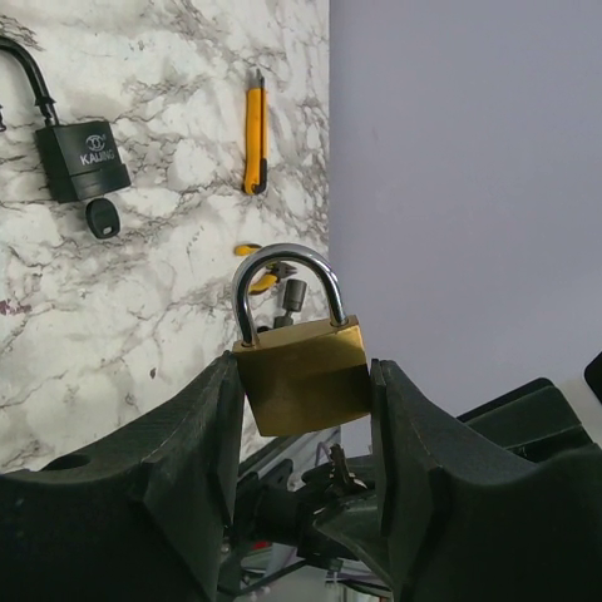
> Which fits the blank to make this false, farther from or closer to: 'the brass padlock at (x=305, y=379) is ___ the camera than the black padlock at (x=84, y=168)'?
farther from
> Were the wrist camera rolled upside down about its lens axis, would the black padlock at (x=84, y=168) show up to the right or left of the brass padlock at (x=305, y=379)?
right
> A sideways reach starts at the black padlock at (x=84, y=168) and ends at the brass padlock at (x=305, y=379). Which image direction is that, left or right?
right
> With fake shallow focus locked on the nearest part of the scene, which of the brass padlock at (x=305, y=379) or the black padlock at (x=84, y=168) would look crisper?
the brass padlock
